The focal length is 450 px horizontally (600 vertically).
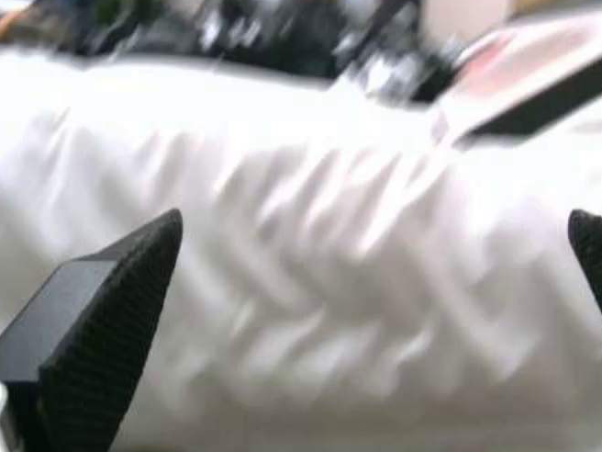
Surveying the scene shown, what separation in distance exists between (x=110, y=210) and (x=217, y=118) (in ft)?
0.371

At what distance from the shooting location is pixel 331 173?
401mm

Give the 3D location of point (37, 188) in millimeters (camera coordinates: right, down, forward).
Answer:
(-235, -25, 415)

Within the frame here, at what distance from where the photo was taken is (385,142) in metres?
0.417

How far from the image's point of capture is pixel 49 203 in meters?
0.414

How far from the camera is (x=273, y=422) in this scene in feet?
1.345

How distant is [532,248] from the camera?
379 millimetres

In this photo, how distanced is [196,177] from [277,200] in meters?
0.075

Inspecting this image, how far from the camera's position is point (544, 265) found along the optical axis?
1.230 ft

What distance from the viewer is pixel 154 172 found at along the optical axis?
413 millimetres

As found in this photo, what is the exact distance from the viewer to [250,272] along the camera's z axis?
40.1 cm

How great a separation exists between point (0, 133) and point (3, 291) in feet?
0.350

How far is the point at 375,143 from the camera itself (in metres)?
0.414

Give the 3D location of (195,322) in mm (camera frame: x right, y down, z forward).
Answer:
(-93, 65, 405)

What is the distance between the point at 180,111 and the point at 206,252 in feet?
0.338

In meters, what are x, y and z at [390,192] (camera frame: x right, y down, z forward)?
(0.081, -0.023, 0.396)

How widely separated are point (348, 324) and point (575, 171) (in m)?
0.245

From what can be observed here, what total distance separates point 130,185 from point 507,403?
14.55 inches
